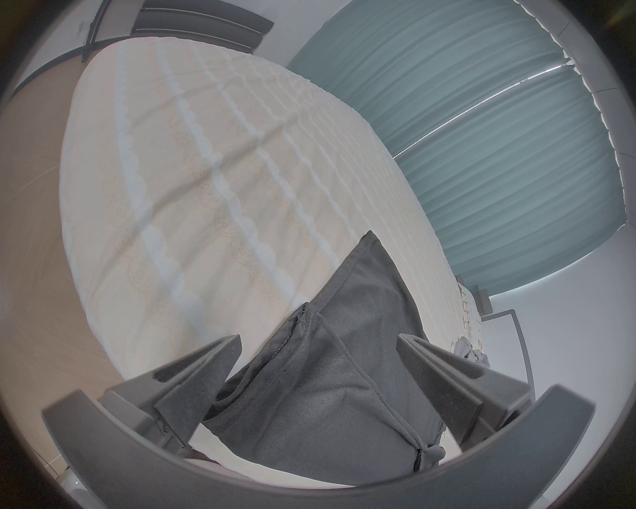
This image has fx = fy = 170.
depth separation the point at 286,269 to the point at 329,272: 40 millimeters
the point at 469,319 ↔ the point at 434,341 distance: 901 millimeters
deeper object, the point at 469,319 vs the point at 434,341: the point at 469,319
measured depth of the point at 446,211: 1306 millimeters
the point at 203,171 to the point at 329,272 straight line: 173 millimeters
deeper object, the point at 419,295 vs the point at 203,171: the point at 419,295
